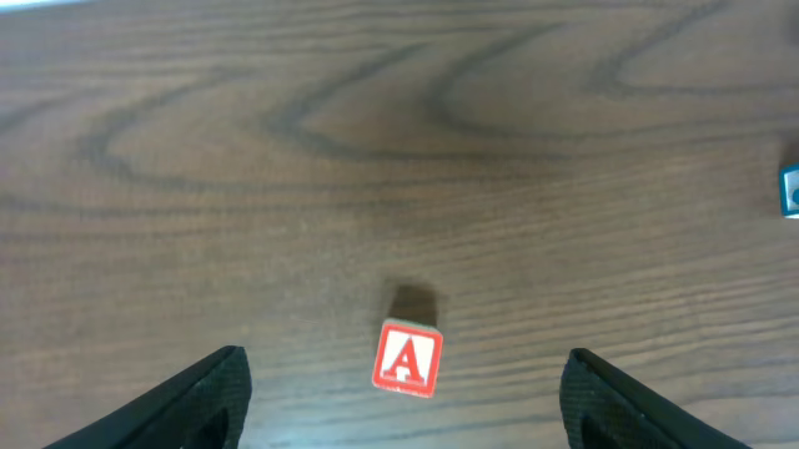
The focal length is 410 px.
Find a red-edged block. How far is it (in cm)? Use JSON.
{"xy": [412, 342], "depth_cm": 19.9}
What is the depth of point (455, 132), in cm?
24.4
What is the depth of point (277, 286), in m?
0.229
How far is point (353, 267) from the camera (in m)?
0.231
